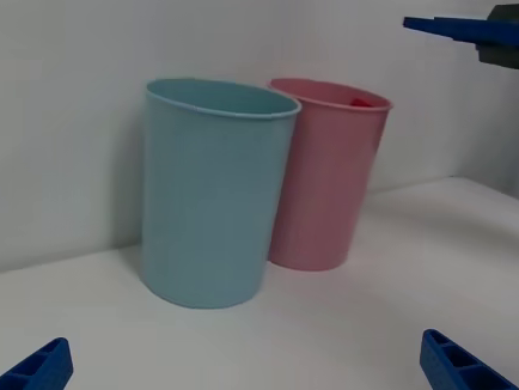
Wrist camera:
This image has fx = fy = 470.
the light blue bin at (213,174) width (real) (centimeters) = 13.7
range the pink bin at (335,142) to the light blue bin at (213,174) (centimeters) = 16.9
est. length of the light blue bin at (213,174) (centimeters) = 26.5
distance camera to the pink bin at (335,142) (centimeters) = 53.8
